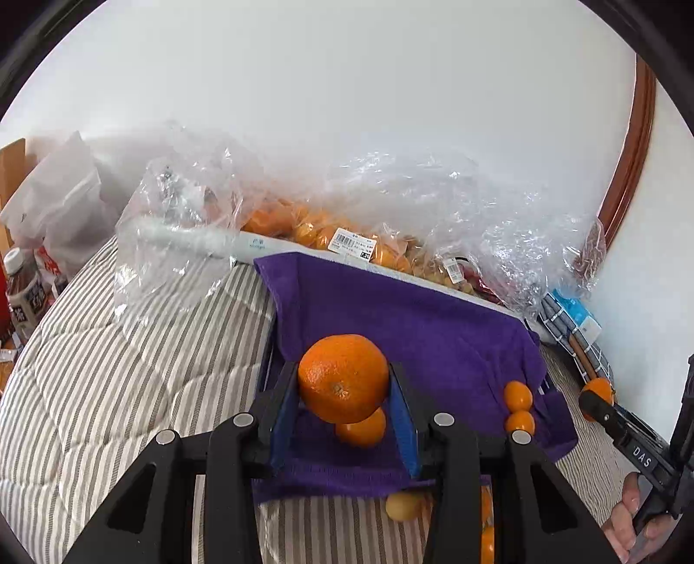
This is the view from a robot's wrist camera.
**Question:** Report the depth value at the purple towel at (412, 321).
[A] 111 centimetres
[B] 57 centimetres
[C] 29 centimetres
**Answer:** C

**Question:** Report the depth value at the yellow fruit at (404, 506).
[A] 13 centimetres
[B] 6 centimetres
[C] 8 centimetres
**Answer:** A

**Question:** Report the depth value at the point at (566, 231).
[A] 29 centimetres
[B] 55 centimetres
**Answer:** A

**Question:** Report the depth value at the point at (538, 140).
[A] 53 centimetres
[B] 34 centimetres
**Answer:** B

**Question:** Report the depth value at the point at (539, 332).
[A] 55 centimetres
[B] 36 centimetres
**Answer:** B

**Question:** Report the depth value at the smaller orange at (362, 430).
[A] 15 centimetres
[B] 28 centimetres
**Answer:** A

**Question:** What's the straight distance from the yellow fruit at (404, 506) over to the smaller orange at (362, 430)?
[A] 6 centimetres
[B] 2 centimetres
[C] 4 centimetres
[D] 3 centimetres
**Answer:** A

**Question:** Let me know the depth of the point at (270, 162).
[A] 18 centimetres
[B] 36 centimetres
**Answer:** B

